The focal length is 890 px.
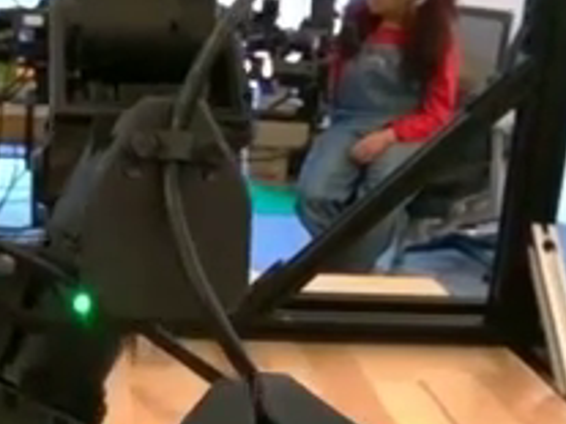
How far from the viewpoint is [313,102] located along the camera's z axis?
2.267 m

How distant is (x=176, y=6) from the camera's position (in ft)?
1.151

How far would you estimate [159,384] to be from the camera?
629 millimetres

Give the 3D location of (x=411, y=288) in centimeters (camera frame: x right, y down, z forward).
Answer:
(11.9, 7.4, 86.5)

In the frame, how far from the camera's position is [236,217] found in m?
0.302

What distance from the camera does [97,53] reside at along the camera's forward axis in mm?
341

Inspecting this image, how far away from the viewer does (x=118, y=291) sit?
11.44 inches

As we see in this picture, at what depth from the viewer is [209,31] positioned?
0.353 metres

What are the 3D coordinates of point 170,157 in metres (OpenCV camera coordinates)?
(-0.038, -0.018, 0.291)

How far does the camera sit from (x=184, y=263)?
29.3cm

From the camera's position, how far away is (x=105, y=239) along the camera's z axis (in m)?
0.287
